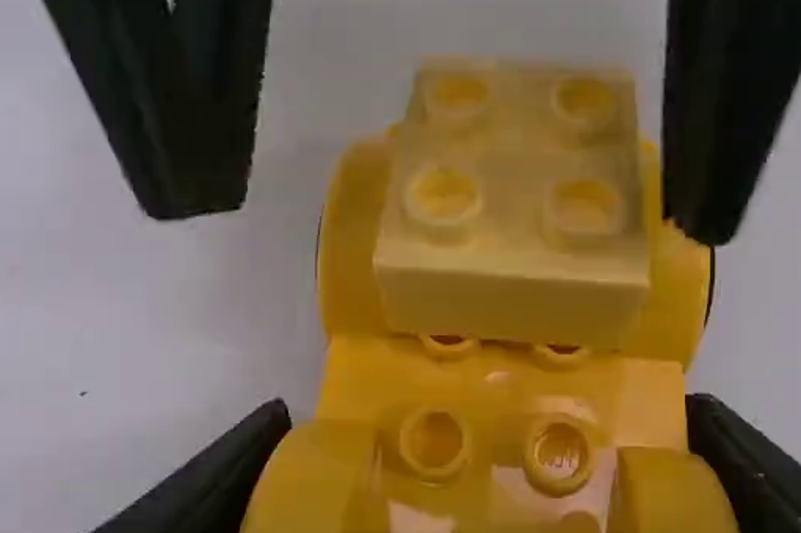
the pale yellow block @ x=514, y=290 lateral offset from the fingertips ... 0.003 m right
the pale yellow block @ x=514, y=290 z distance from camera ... 0.066 m
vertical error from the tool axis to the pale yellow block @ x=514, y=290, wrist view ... 0.036 m up
